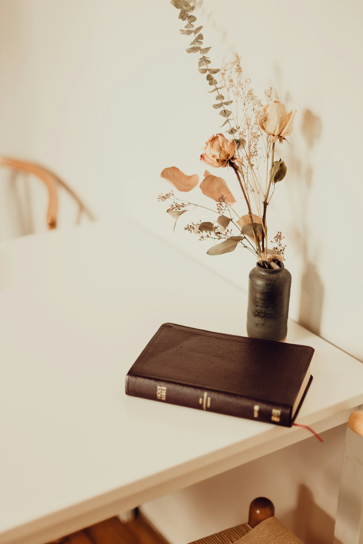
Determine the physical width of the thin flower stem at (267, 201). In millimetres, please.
Roughly 5 mm.
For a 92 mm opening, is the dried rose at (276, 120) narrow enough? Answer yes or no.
Yes.
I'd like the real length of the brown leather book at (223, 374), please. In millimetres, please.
Roughly 234 mm.
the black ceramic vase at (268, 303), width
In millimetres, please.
Roughly 57 mm.
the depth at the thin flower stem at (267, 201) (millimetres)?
Roughly 1190 mm.
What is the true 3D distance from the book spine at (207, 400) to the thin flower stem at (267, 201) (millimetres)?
Roughly 317 mm.
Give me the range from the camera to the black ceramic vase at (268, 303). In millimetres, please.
Roughly 1167 mm.
